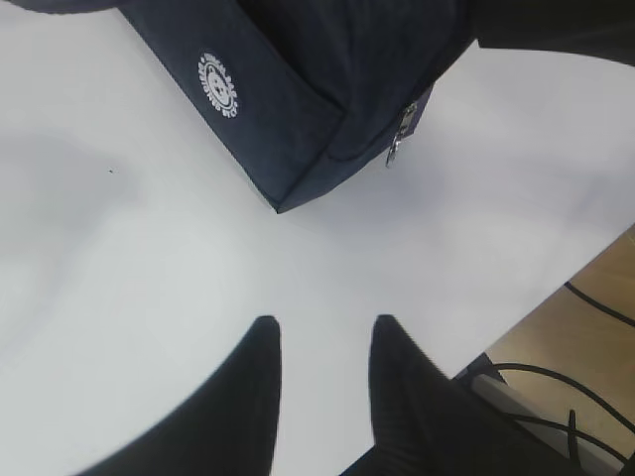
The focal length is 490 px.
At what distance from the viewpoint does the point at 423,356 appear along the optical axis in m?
0.097

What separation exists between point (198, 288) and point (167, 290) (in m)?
0.019

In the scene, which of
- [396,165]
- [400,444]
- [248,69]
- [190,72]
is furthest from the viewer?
[396,165]

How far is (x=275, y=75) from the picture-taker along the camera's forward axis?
0.215 meters

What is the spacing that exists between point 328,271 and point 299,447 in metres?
0.108

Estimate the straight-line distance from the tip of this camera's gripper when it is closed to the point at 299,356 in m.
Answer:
0.192

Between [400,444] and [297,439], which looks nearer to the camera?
[400,444]

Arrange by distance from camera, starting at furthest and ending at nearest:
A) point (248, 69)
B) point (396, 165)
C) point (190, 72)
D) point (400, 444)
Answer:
1. point (396, 165)
2. point (190, 72)
3. point (248, 69)
4. point (400, 444)

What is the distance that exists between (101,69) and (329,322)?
0.222m

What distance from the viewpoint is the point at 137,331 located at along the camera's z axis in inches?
11.40

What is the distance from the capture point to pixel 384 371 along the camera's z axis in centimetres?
9.8

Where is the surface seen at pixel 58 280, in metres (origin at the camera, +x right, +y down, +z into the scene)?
(-0.152, 0.034, 0.288)

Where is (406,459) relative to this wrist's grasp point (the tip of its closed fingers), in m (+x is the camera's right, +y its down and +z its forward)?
(0.012, 0.004, -0.039)

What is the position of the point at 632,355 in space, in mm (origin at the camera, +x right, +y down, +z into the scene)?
(564, 240, 882)

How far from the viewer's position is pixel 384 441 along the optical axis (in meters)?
0.102

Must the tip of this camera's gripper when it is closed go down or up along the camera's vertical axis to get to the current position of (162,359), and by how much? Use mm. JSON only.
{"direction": "down", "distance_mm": 46}

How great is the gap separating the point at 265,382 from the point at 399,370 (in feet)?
0.082

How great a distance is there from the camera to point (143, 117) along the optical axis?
32.0 centimetres

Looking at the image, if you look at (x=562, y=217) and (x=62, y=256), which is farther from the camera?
(x=562, y=217)

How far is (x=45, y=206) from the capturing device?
0.969 ft

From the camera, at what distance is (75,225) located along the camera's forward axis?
0.296 m

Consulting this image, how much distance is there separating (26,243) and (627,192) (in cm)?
42.7

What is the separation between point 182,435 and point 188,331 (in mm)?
236

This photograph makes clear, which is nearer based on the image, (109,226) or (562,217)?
(109,226)

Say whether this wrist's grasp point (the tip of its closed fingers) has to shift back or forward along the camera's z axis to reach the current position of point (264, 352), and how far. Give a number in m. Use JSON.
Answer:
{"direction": "back", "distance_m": 0.024}

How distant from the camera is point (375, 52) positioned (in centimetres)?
17.6

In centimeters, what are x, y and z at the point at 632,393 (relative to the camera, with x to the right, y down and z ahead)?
(54.3, 29.6, 84.8)
